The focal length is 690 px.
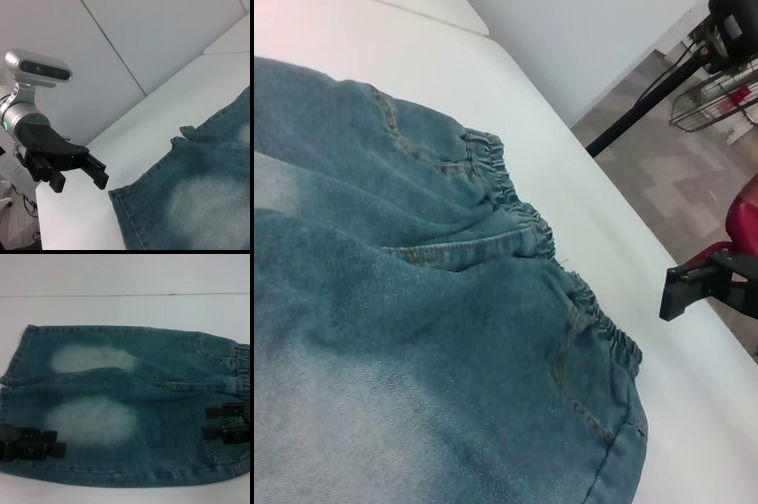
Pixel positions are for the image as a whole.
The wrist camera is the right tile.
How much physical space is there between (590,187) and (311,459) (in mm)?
543

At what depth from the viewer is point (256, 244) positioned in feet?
0.982

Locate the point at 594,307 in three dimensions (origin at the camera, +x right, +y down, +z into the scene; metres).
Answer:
(0.068, 0.042, 0.529)

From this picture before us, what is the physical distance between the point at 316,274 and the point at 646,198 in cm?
244.1

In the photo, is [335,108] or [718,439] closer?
[335,108]

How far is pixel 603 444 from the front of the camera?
1.404 feet

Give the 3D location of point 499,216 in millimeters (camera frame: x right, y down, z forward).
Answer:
(-5, -26, 504)

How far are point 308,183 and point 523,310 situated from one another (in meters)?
0.163

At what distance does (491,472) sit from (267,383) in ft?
0.398

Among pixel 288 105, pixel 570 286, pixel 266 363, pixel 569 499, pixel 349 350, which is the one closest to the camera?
pixel 266 363

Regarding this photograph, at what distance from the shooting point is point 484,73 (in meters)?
0.757

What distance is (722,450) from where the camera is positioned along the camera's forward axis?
1.856 feet

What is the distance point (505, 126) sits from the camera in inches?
27.32

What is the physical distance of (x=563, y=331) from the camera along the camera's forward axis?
1.571ft

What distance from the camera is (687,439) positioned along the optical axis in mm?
536

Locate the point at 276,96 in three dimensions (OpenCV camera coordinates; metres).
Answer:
(-0.133, -0.091, 0.415)

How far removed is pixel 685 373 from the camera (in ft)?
2.029

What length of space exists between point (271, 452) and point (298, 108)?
0.229 m

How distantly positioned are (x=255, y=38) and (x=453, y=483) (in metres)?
0.308

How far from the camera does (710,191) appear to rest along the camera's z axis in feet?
11.619

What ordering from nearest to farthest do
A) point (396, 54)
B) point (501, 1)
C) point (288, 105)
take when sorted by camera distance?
point (288, 105)
point (396, 54)
point (501, 1)

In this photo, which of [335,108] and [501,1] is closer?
[335,108]

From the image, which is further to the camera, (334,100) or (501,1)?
(501,1)
